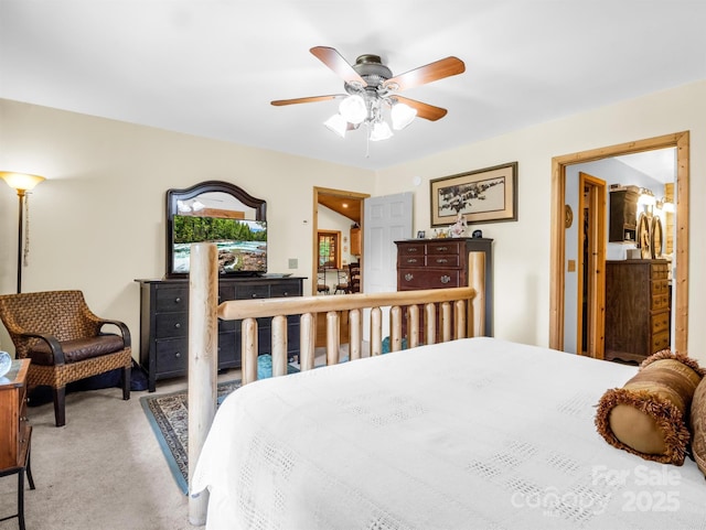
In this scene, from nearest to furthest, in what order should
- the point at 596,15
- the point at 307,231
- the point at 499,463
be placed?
the point at 499,463 → the point at 596,15 → the point at 307,231

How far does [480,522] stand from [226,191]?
4.05 meters

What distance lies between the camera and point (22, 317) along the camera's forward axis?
9.59 feet

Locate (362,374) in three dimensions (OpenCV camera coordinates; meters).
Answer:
(0.04, 0.45, 1.52)

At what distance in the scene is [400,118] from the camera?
2.32m

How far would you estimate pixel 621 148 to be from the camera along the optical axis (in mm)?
3092

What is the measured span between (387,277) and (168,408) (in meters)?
3.06

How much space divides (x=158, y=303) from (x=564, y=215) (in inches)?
153

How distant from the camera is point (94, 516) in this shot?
1.70m

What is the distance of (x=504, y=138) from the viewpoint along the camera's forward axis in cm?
394

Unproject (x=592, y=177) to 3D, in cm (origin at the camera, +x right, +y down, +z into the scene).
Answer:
(274, -99, 425)

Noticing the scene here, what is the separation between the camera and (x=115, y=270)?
140 inches

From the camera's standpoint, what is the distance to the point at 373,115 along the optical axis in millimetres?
2516

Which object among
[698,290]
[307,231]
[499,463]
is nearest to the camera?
[499,463]

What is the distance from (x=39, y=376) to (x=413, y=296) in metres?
2.72

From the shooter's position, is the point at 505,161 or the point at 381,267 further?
the point at 381,267

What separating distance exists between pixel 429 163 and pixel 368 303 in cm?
332

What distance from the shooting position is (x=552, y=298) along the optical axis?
352cm

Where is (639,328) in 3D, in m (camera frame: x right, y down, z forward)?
(3.24, 0.72, 4.21)

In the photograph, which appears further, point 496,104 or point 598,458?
point 496,104

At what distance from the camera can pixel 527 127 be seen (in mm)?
3717

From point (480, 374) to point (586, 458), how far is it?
66 cm
